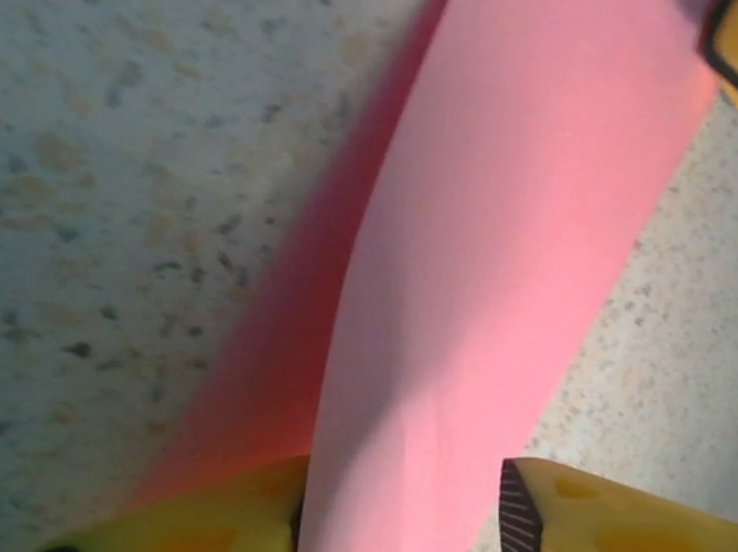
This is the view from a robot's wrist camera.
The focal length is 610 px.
(1) Which is nearer to the camera, would you say: the spot at pixel 417,398 or the spot at pixel 461,467?
Solution: spot at pixel 417,398
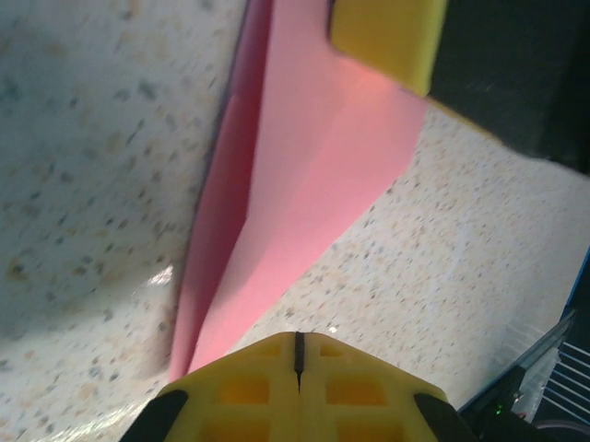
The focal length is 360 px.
(2) Which is nearer to the camera, would you say: the spot at pixel 452,275 or the spot at pixel 92,314?
Solution: spot at pixel 92,314
